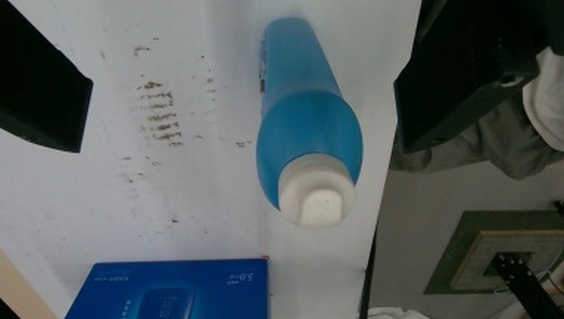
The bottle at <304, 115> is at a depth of 14.4 centimeters.
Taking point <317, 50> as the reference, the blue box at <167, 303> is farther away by 18.5 centimeters.
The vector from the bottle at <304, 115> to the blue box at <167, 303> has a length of 35.1 centimeters.
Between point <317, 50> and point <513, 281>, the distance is 166.9 centimeters.
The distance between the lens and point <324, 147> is 13.8 centimeters.
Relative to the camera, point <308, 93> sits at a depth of 15.0 centimeters.
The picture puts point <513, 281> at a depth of 141.0 centimeters.
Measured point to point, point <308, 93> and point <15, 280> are 56.7 centimeters apart.
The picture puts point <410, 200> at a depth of 127.5 centimeters.
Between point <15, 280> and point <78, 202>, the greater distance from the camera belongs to point <15, 280>.
